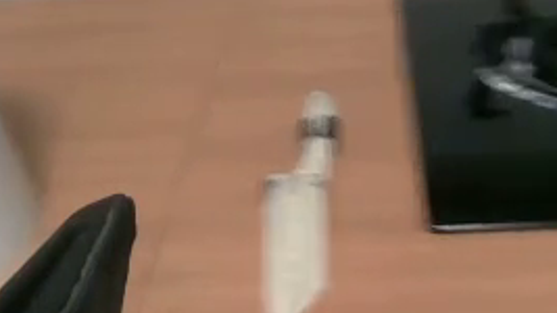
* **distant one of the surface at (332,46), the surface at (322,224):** surface at (332,46)
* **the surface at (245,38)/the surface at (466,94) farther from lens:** surface at (245,38)
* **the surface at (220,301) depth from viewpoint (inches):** 16.0
